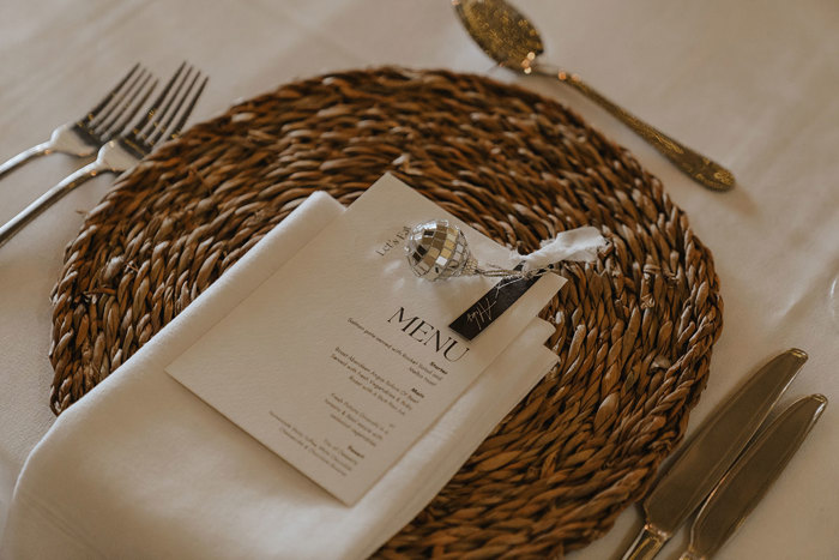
How far from the camera would you say the fork tine at pixel (156, 103) is (centimeters)?
Answer: Looking through the camera, the fork tine at pixel (156, 103) is about 68.4 centimetres away.
How far from the camera would you say the engraved cutlery handle at pixel (652, 136) is (centimeters)?
Answer: Looking through the camera, the engraved cutlery handle at pixel (652, 136) is about 69.3 centimetres away.
How far from the camera would you say the menu card is (centimeters)?
Answer: Looking through the camera, the menu card is about 56.2 centimetres away.
How far from the camera would you say the white ribbon is (centimeters)?
Answer: Looking through the camera, the white ribbon is about 58.7 centimetres away.
